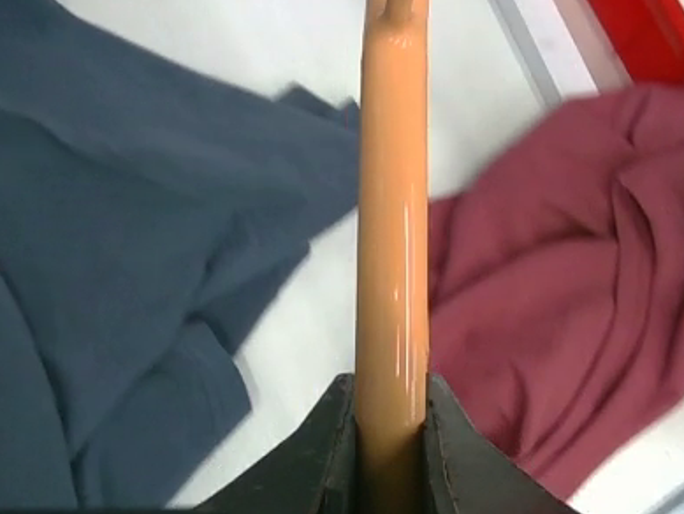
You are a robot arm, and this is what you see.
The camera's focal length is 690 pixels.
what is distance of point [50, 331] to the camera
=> 37.3 cm.
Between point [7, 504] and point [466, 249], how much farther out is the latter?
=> 8.0 cm.
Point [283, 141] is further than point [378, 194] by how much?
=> 30.6 cm.
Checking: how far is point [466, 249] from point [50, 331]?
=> 24.0 cm.
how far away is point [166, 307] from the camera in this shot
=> 38.7 cm.
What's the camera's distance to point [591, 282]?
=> 42.1 cm.
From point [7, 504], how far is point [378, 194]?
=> 31.0 cm.
